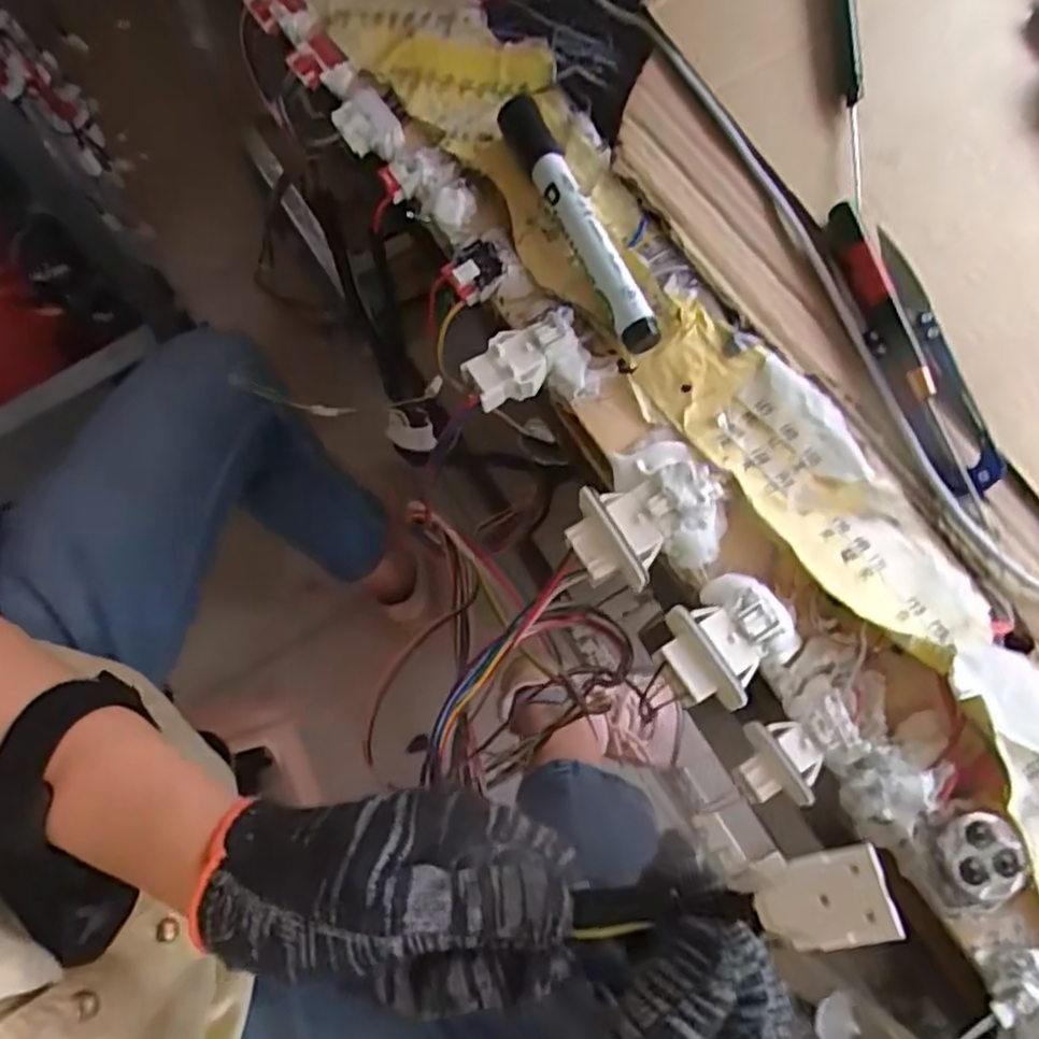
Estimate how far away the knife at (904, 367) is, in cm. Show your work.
Edges: (840, 201), (980, 498)
Physical size across the view: about 13.6 cm
Size in the image = sqrt((980 - 840)^2 + (498 - 201)^2) = 328 px
Focal length: about 750 px
Depth = focal length * physical size / size in the image = 750 * 13.6 / 328 = 31.1 cm
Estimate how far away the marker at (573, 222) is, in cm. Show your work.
Edges: (509, 101), (650, 349)
Physical size across the view: about 12.3 cm
Size in the image = sqrt((650 - 509)^2 + (349 - 101)^2) = 285 px
Depth = focal length * physical size / size in the image = 750 * 12.3 / 285 = 32.4 cm
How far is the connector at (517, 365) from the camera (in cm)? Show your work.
Edges: (475, 391), (582, 345)
Physical size across the view: about 4.8 cm
Size in the image = sqrt((582 - 475)^2 + (391 - 345)^2) = 116 px
Depth = focal length * physical size / size in the image = 750 * 4.8 / 116 = 31.0 cm
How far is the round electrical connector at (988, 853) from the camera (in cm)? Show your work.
Edges: (983, 810), (983, 907)
Physical size across the view: about 3.3 cm
Size in the image = 907 - 810 = 97 px
Depth = focal length * physical size / size in the image = 750 * 3.3 / 97 = 25.5 cm
